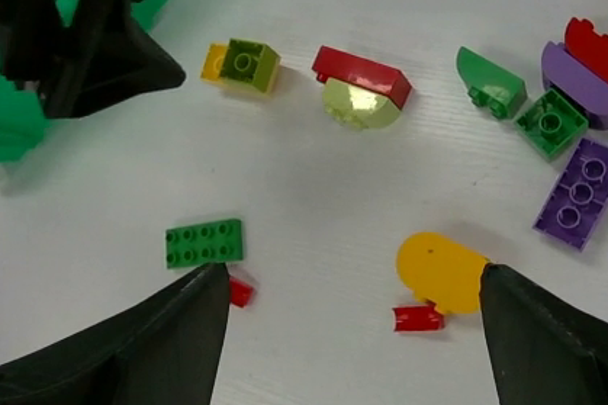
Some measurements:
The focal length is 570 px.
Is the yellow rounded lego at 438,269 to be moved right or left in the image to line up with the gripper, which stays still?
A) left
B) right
A)
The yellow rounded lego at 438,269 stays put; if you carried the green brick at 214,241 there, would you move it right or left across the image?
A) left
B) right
B)
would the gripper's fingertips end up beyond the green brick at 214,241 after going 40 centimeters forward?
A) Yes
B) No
A)
